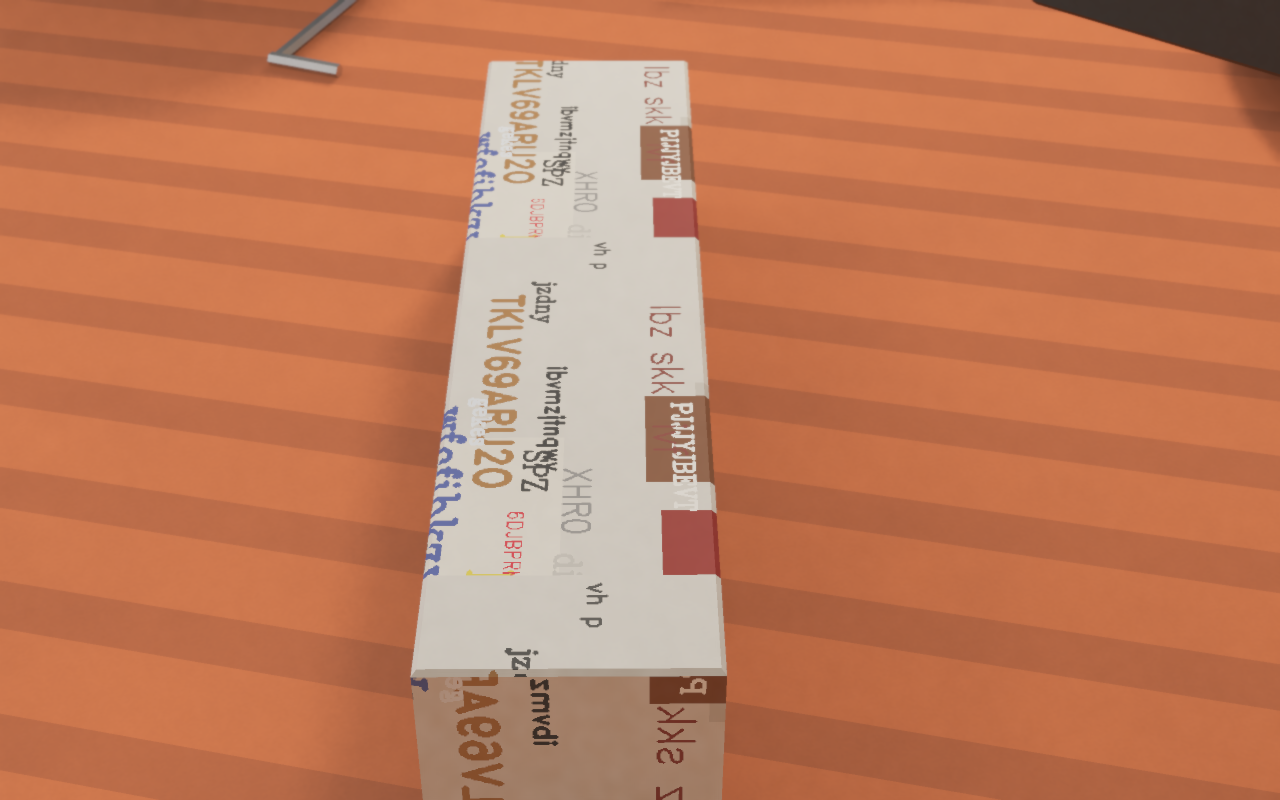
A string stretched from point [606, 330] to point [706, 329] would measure 0.069 m.
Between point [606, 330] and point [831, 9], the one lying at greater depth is point [831, 9].
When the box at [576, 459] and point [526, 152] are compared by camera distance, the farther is point [526, 152].
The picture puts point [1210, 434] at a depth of 0.365 m.
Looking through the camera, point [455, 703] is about 0.263 m away.
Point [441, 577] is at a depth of 0.276 m.
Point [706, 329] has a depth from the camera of 0.395 m.
